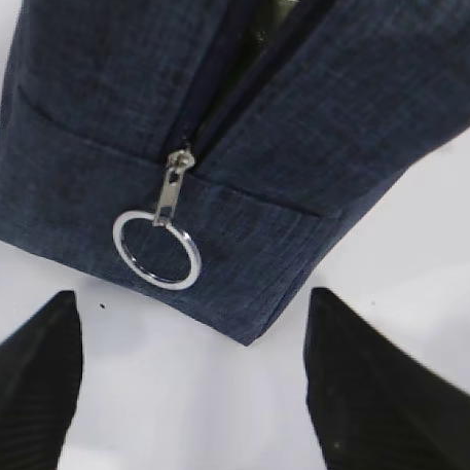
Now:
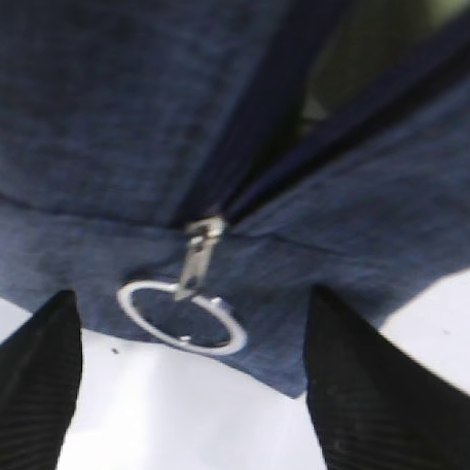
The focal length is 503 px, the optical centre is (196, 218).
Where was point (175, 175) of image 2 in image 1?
[163, 111]
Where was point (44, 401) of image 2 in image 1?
on the gripper
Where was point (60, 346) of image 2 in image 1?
on the gripper
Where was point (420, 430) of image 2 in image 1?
on the gripper
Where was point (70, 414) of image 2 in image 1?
on the gripper
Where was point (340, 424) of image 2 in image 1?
on the gripper
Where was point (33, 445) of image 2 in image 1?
on the gripper
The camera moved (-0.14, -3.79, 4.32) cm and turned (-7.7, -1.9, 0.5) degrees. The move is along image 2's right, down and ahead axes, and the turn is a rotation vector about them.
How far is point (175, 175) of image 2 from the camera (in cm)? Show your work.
Match in image 1: (163, 111)
Lens distortion: small
Corrected for the turn = (163, 111) rotated by (7.7, 1.9, -0.5) degrees = (178, 38)
Parallax in y = 38 - 175 = -137 px
Pixels from centre = 38 - 218 = -180 px
Depth = (focal length · move down - pixels from centre · move ahead) / parallax = (503 · (-3.79) - (-180) · 4.32) / (-137) = (-1906.37 - (-777.6)) / (-137) = -1128.77 / (-137) = 8.2 cm
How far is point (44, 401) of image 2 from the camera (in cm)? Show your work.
Match in image 1: it moves with the camera, so can't triangulate
Depth ≈ 9.1 cm
